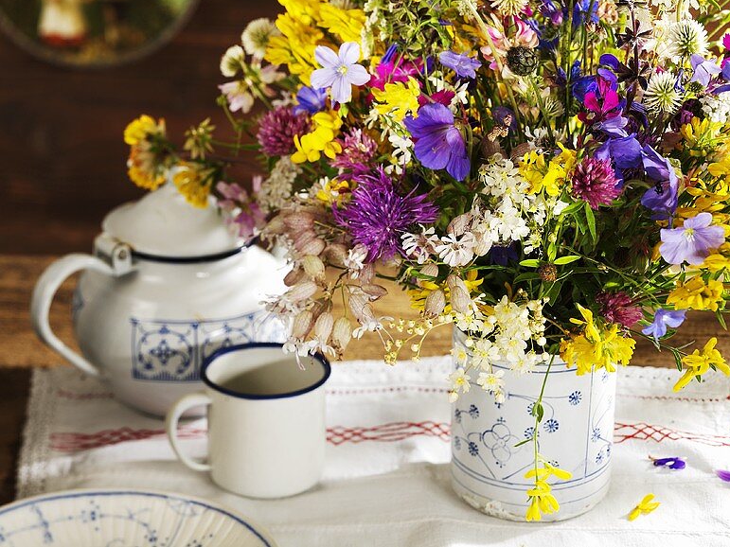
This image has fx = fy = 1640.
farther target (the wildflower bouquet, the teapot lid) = the teapot lid
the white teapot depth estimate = 1.05m
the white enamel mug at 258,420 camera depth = 0.97m
